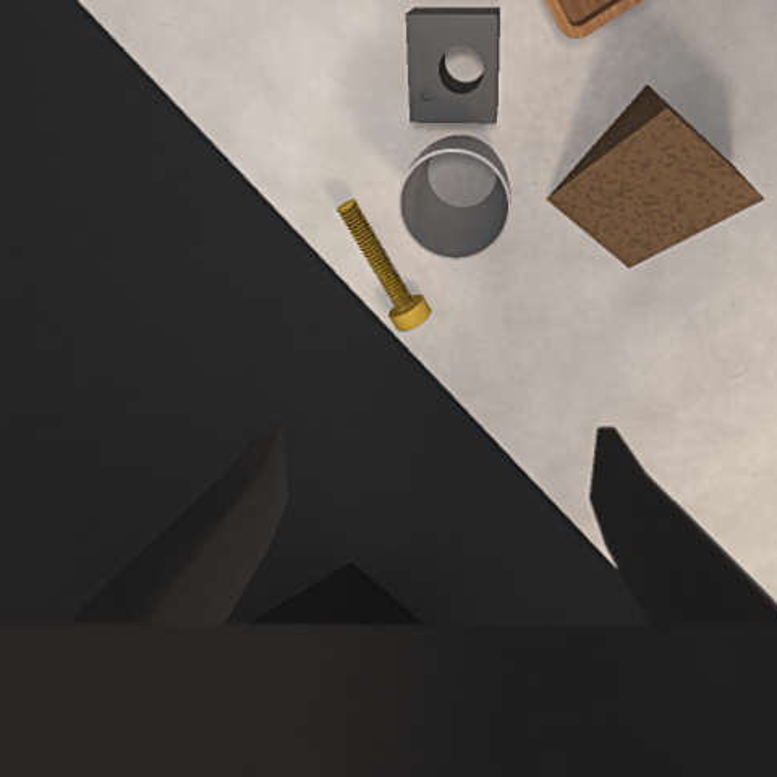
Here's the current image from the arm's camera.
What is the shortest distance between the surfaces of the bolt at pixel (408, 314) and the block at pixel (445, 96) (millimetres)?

74

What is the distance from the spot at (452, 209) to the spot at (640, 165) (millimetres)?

134

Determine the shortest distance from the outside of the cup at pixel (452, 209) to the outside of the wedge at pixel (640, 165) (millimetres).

36

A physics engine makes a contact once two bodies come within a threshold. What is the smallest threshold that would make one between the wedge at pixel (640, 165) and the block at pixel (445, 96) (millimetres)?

65

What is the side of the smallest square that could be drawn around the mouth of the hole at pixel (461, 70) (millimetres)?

27

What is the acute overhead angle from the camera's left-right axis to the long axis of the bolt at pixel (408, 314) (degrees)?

60

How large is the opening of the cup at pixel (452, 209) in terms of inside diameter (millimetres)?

66

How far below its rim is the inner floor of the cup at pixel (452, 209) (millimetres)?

73

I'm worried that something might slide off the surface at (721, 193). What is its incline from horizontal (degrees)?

38

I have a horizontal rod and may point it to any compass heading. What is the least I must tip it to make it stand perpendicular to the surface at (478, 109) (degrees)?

90

